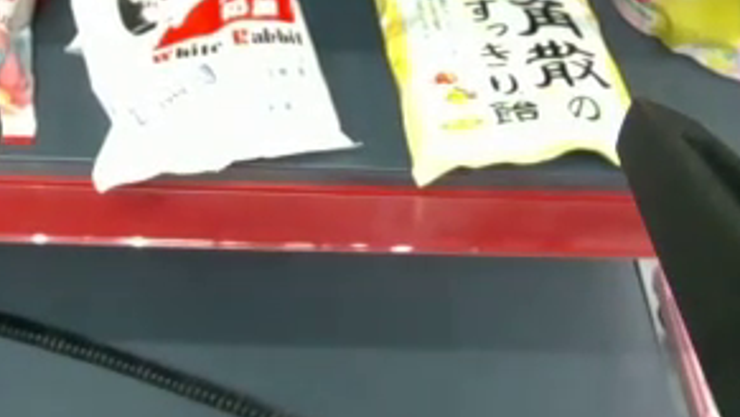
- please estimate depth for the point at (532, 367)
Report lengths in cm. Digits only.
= 70.3
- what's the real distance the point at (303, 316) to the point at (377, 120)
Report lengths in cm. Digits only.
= 32.8
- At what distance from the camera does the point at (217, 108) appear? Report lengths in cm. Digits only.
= 36.8
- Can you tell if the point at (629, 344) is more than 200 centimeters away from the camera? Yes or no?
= No
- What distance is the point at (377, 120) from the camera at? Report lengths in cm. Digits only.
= 41.1
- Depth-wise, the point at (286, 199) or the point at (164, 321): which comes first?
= point at (286, 199)
